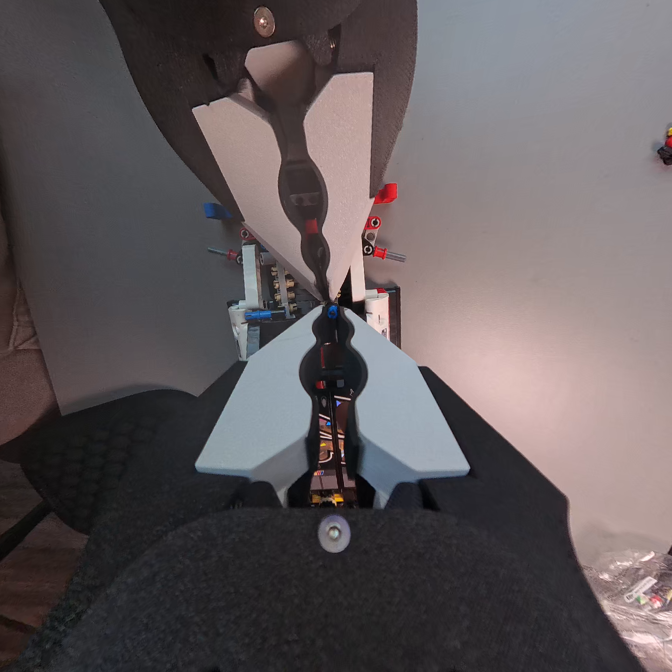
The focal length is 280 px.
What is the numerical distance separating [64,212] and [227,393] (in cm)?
22.2

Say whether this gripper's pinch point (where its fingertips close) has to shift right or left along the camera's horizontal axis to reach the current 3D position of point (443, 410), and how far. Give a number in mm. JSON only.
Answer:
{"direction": "right", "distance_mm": 30}

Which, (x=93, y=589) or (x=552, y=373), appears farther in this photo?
(x=552, y=373)

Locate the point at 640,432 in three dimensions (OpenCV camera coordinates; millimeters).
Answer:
(260, 83, 241)

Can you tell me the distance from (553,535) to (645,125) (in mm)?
255

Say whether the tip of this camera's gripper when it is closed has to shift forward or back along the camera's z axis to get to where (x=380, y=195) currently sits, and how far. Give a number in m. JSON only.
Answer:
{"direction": "forward", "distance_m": 0.026}

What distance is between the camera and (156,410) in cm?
22.7

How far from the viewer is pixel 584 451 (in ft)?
0.815

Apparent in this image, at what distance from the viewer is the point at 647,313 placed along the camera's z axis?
209 mm

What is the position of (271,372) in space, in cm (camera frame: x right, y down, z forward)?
(-2.1, 1.2, 9.1)

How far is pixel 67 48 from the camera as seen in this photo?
0.556 feet

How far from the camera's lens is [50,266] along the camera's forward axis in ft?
0.690

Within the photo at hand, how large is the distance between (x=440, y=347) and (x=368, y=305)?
0.088m

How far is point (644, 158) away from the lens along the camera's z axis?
179mm

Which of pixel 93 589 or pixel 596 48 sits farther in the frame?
pixel 596 48

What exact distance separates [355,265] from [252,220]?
0.207 feet

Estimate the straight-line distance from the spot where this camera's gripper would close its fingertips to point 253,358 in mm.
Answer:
66

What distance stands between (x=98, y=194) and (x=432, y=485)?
0.859ft

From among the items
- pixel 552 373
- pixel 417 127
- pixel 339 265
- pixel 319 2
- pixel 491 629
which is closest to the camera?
pixel 491 629

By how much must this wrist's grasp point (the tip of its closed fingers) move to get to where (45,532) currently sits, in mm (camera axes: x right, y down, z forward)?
(-1333, 916, 1141)

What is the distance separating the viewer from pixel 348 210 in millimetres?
123

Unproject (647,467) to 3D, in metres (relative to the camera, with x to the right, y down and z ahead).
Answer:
(0.278, 0.117, 0.252)

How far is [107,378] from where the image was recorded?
0.238 m

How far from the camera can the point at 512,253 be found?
199mm

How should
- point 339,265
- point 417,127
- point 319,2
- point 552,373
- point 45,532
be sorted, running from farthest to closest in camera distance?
point 45,532 → point 552,373 → point 417,127 → point 339,265 → point 319,2

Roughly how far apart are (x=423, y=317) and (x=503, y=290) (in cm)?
6.0

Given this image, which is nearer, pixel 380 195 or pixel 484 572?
pixel 484 572
